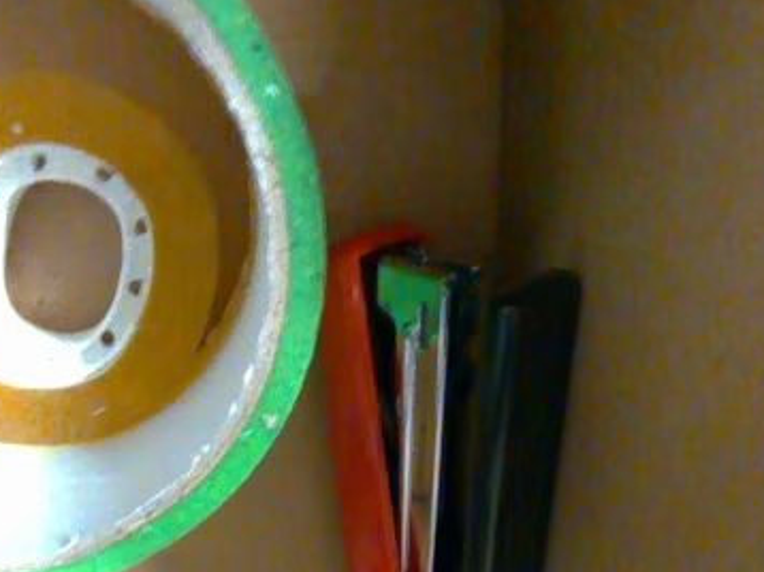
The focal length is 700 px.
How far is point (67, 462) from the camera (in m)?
0.115
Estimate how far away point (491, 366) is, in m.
0.104
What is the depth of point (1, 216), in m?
0.115
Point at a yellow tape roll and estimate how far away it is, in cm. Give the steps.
Position in the image: (24, 109)
Edge pixels: (43, 75), (43, 442)
Apparent size = 442 - 75 = 367 px
True size ~ 6.0 cm
Distance = focal length * true size / apparent size = 700 * 6.0 / 367 = 11.4 cm
